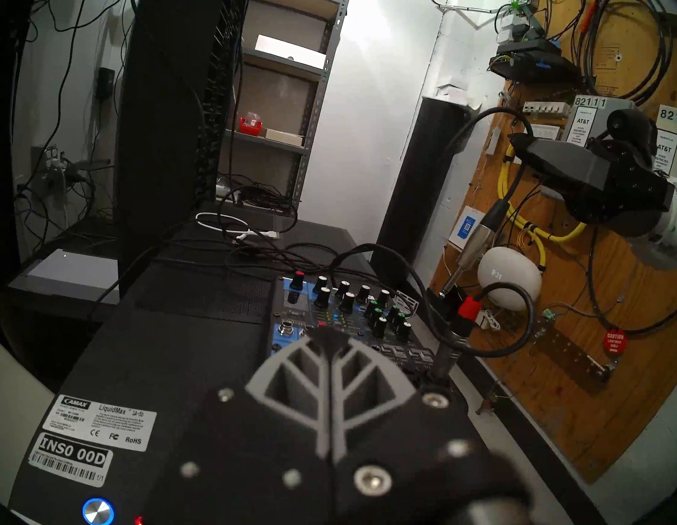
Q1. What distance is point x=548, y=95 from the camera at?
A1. Somewhere near 41.8 inches.

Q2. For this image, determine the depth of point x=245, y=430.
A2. Depth: 2.4 inches.

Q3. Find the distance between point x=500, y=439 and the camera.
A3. 41.6 inches from the camera.

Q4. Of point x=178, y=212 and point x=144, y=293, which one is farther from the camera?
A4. Point x=178, y=212.

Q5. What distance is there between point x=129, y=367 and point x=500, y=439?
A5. They're about 52.1 inches apart.

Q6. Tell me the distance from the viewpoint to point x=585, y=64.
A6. Approximately 34.6 inches.

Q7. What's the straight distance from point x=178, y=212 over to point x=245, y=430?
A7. Looks like 21.7 inches.

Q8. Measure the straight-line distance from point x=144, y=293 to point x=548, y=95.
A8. They're about 59.5 inches apart.

